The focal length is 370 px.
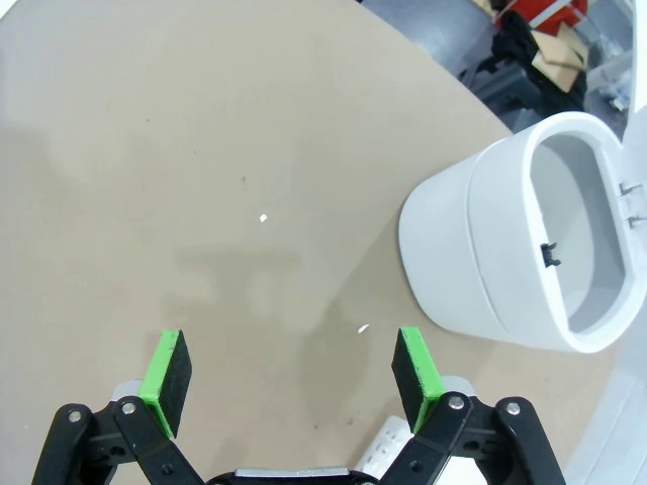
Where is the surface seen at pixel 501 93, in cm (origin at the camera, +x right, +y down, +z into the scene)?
(61.2, -54.3, 108.5)

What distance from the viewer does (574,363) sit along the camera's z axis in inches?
12.65

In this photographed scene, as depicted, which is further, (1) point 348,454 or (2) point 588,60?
(2) point 588,60

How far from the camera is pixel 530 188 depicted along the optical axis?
0.150 m

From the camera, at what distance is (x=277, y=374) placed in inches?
9.63

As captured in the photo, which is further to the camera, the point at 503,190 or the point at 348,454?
the point at 348,454

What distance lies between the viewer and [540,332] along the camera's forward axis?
0.169 m

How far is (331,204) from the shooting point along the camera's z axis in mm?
264

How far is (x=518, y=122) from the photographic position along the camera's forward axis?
0.939 metres

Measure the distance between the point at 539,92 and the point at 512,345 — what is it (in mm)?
1061

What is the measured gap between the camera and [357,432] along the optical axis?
255 millimetres

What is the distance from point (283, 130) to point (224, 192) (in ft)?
0.207

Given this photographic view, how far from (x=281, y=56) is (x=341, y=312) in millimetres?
205

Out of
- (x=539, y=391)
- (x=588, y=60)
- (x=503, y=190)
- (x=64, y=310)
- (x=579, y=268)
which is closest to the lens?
(x=503, y=190)

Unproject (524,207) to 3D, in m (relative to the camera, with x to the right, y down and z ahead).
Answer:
(0.090, -0.020, 0.148)

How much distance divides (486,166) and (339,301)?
0.136m

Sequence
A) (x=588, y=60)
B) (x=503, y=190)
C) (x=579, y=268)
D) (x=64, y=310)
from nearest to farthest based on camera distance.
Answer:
(x=503, y=190), (x=64, y=310), (x=579, y=268), (x=588, y=60)

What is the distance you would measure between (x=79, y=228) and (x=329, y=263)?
18.1cm

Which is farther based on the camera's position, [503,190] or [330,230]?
[330,230]

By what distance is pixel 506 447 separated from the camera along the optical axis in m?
0.083

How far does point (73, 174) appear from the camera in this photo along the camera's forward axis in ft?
0.717

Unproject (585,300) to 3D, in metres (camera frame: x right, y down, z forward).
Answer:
(0.188, 0.036, 0.216)

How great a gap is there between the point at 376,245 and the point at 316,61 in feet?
0.513
